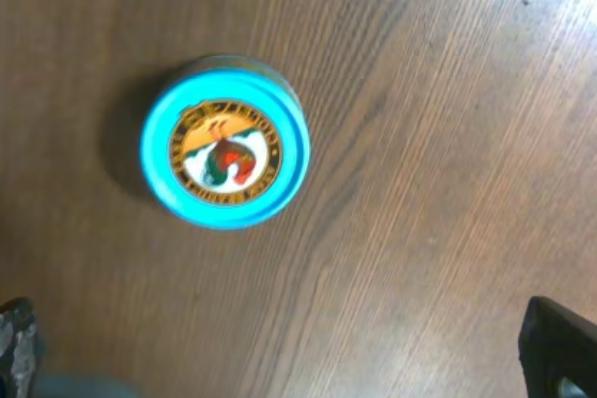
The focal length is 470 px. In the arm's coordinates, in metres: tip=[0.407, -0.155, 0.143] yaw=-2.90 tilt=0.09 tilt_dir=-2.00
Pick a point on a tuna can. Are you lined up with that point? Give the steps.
Tuna can: pixel (225, 136)
Going straight down, the gripper lands at: (270, 141)
Offset right in the image: about -0.019 m
Offset up in the image: about 0.002 m
Image right, in the arm's axes = (cos(yaw), sin(yaw)) = (cos(-2.90), sin(-2.90)) = (-0.971, -0.239)
Image up, in the arm's axes = (-sin(yaw), cos(yaw)) = (0.239, -0.971)
Move = offset right * image right + offset up * image up = -0.019 * (-0.971, -0.239) + 0.002 * (0.239, -0.971) = (0.019, 0.003) m
Goal = tip + move = (0.407, -0.155) + (0.019, 0.003) = (0.426, -0.152) m
Length of the move = sqrt(0.019^2 + 0.003^2) = 0.019 m
Lined up (within 0.02 m)? 0.019 < 0.02, so yes
